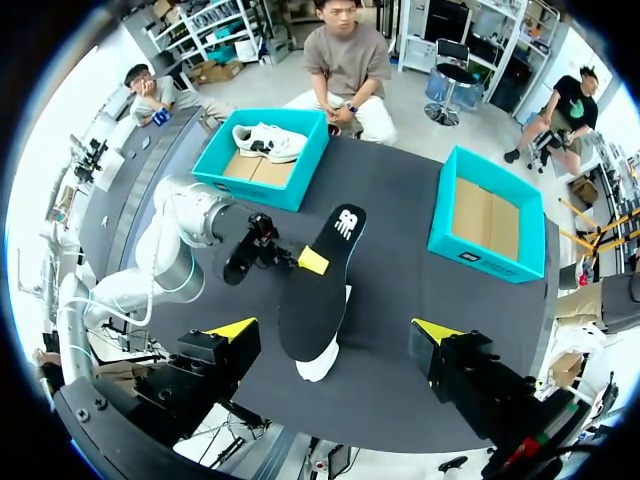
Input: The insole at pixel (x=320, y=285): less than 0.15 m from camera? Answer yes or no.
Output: no
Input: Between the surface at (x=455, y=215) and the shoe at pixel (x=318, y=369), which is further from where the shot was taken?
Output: the surface at (x=455, y=215)
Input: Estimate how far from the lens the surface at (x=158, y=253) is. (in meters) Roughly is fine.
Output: about 0.24 m
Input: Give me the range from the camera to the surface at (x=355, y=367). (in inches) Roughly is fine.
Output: about 20 in
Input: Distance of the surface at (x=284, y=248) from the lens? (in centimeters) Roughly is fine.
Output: about 28 cm
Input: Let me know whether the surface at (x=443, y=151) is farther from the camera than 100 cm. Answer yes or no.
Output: yes
